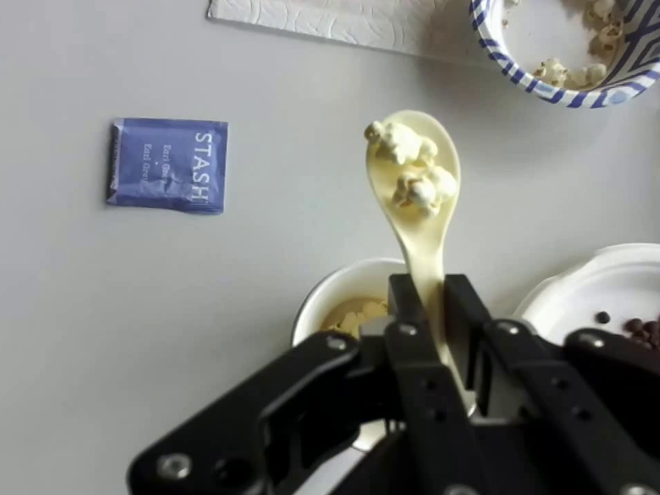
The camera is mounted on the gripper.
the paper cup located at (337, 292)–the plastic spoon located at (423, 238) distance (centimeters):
8.3
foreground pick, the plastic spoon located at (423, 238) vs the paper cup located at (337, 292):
plastic spoon
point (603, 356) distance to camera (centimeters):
11.2
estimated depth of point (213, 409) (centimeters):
9.9
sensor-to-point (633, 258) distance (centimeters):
32.1
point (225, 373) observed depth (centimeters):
33.2
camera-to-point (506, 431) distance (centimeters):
9.3
